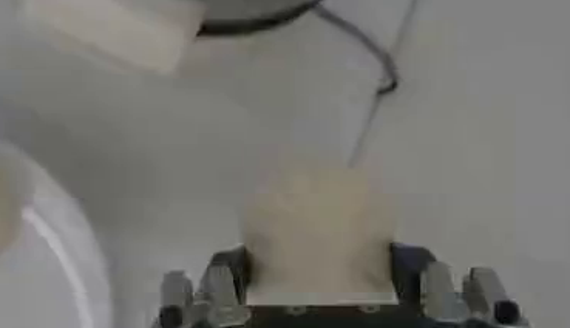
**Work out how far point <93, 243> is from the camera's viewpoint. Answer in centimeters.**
39.9 centimeters from the camera.

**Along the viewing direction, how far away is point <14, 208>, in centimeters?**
Its depth is about 38.7 centimeters.

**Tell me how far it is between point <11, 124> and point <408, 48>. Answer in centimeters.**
I'd say 41.5 centimeters.

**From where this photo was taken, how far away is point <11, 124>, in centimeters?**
Looks like 40.2 centimeters.

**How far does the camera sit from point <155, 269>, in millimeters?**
Approximately 448 millimeters.

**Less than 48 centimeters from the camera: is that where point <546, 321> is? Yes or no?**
no

